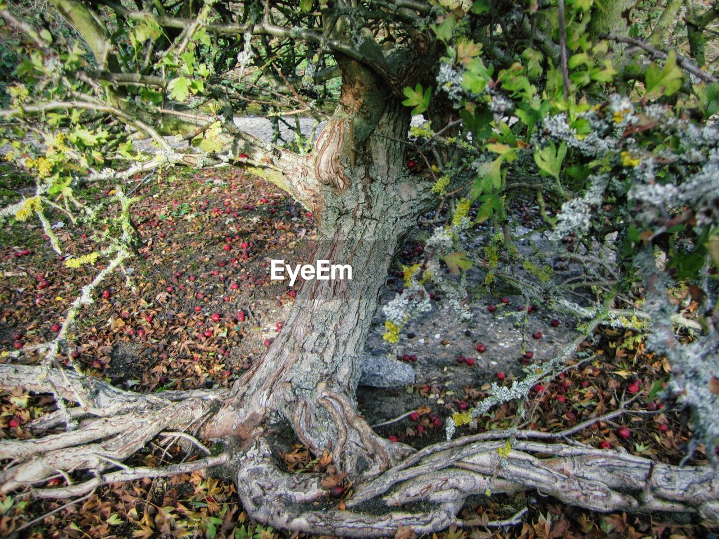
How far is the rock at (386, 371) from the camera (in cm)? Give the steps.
Endpoints: (361, 370), (414, 376)
Actual size ≈ 37.2 cm
Size in the image = √((414 - 361)² + (376 - 370)²) = 53 px
Focal length ≈ 460 px
Distance from the camera = focal length × actual size / size in the image = 460 × 37.2 / 53 = 322.9 cm
